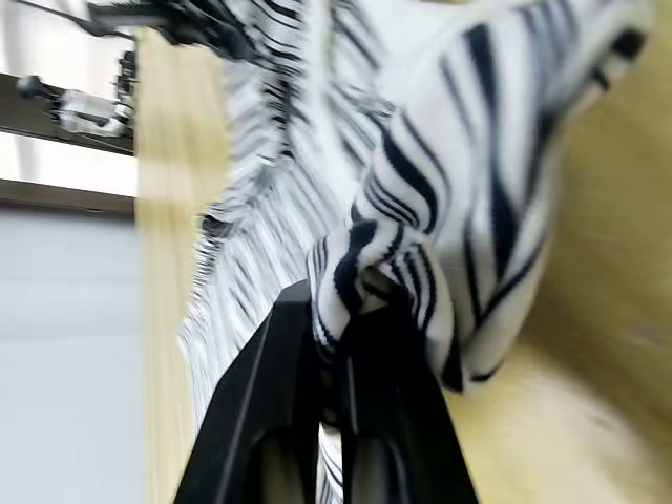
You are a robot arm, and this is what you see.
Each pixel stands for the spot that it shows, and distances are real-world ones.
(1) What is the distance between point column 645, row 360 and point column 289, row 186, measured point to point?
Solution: about 0.170 m
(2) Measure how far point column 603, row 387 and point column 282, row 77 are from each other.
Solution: about 0.201 m
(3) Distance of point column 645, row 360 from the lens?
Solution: about 0.067 m
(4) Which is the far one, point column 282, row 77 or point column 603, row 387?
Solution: point column 282, row 77
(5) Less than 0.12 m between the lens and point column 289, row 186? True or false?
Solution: false
